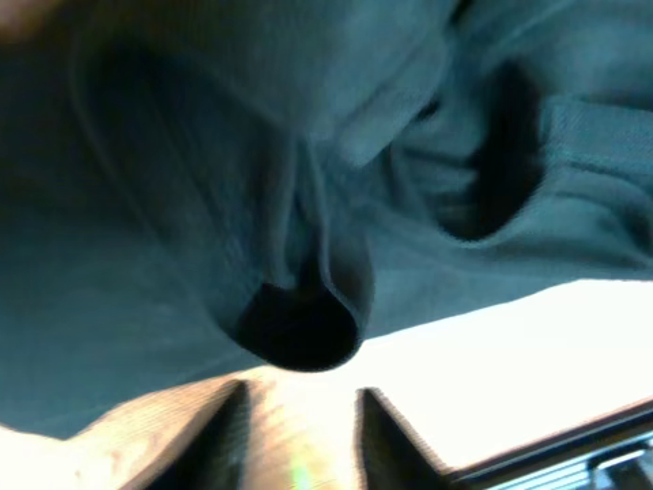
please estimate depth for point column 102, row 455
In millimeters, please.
259
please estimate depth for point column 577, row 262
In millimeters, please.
156
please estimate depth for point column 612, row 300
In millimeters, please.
243
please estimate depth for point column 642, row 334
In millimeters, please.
271
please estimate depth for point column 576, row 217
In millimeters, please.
142
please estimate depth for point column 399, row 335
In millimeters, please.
231
